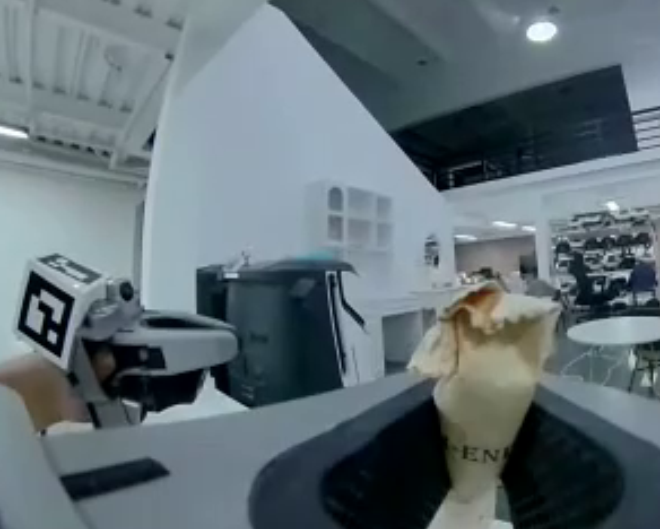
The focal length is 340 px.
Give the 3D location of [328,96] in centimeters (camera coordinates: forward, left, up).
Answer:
(365.8, 11.1, 184.0)

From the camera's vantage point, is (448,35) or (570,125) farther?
(448,35)

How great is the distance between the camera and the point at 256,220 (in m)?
3.128

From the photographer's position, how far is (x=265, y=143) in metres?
3.165

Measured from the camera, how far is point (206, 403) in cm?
147.8

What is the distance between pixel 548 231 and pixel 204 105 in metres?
5.851

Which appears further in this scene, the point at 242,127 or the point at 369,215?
the point at 369,215

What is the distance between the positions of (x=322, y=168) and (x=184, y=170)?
1.897 m

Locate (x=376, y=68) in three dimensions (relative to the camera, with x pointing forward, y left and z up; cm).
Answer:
(744.6, -81.7, 462.3)

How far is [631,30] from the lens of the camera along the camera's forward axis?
3581mm

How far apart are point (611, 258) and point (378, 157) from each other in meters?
4.326

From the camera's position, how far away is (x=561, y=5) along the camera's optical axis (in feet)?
13.880

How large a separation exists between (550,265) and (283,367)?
5546mm

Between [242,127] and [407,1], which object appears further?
[407,1]

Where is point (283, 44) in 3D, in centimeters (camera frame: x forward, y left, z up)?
(326.7, 63.1, 219.1)

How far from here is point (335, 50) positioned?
22.729 ft

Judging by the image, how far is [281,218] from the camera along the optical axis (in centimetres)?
329.5

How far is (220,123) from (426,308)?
9.121 feet

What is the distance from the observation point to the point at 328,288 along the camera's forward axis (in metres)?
1.897

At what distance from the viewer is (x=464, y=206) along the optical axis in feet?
22.496

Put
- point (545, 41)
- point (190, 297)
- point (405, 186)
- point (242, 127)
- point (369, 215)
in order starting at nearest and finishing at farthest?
point (190, 297) < point (242, 127) < point (369, 215) < point (405, 186) < point (545, 41)

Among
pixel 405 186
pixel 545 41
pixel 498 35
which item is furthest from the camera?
pixel 498 35

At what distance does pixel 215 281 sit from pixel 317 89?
239.7cm
